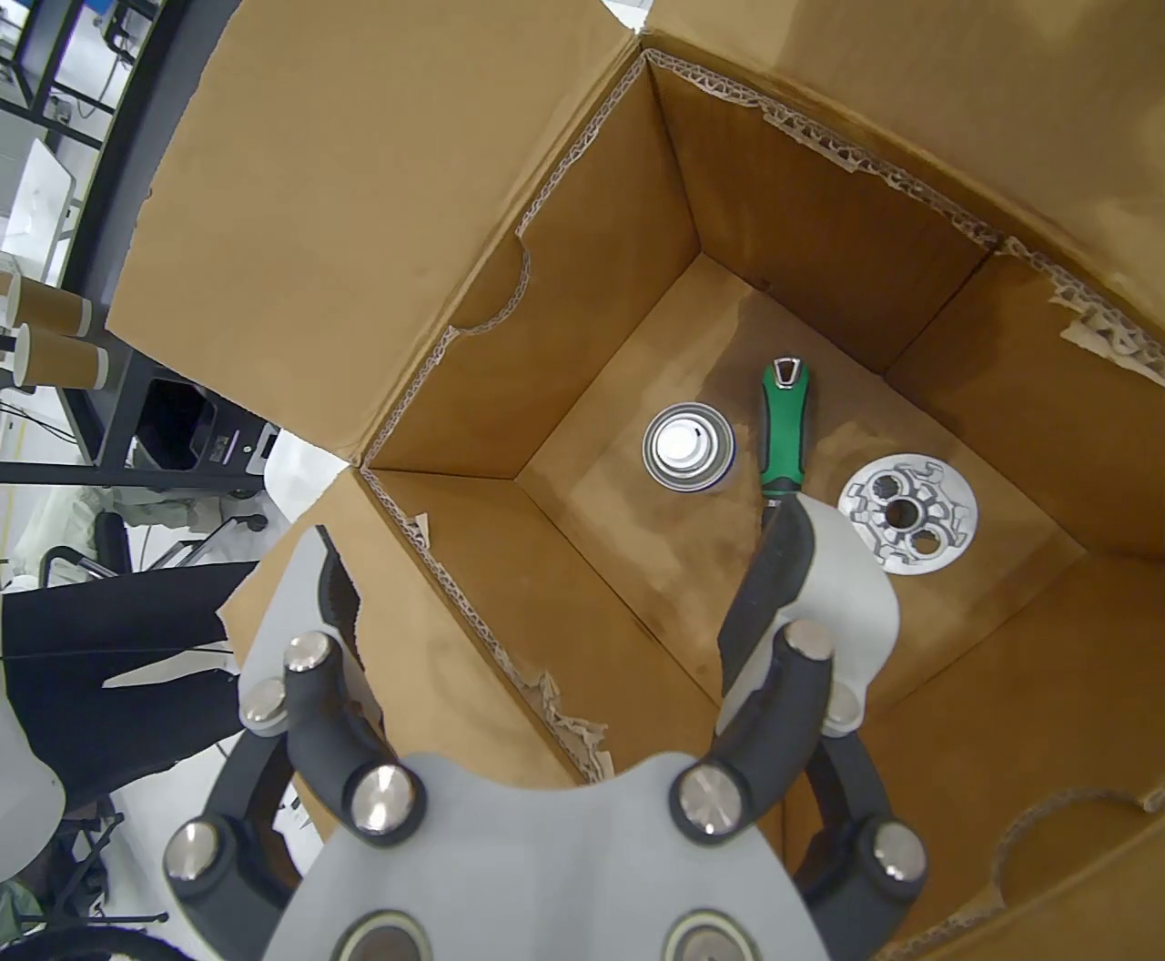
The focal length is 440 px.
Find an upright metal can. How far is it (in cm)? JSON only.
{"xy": [688, 447], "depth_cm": 19.7}
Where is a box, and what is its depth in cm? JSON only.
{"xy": [582, 300], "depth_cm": 25.1}
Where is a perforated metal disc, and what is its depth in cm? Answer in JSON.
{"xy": [906, 513], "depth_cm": 20.4}
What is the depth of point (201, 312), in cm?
18.1
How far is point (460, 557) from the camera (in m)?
0.227
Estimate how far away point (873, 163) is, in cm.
12.5
